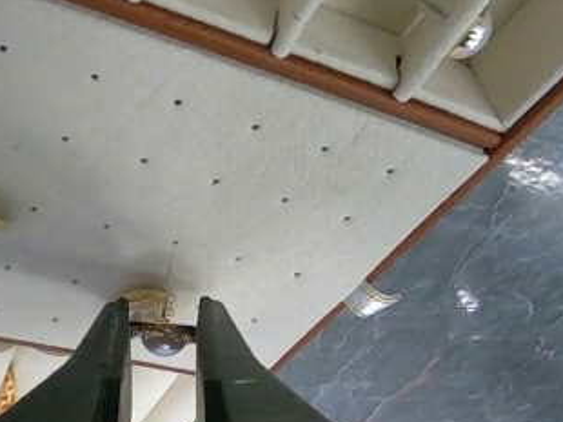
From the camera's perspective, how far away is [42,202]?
127 mm

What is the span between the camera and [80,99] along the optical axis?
11.2 centimetres

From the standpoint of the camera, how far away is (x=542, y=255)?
0.689 ft

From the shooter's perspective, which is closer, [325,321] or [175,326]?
[175,326]

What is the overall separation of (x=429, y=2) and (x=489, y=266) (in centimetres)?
10.7

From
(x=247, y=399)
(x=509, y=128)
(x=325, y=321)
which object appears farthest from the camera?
(x=325, y=321)

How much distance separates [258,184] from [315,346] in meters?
0.106

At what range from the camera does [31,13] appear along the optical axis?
99 mm

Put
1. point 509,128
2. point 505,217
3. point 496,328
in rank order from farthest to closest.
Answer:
point 496,328 > point 505,217 > point 509,128

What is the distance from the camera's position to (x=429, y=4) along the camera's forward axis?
0.395 ft

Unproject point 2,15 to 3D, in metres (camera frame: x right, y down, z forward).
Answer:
(-0.040, -0.028, 0.099)

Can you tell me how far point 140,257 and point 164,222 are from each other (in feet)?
0.037

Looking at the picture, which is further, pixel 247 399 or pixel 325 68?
pixel 325 68

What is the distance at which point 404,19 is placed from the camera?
0.437 feet

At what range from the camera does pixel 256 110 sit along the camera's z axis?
12.0cm

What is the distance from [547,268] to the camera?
0.706 ft

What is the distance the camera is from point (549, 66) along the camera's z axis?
13.0 cm

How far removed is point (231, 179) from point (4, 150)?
4.1cm

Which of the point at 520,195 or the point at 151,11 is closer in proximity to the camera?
the point at 151,11

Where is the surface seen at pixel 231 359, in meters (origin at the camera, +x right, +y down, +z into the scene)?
(-0.008, 0.022, 0.105)

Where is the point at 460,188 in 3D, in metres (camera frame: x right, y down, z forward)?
(0.034, -0.004, 0.143)

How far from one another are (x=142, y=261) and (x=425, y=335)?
0.118 m

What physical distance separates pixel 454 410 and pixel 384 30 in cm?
18.5
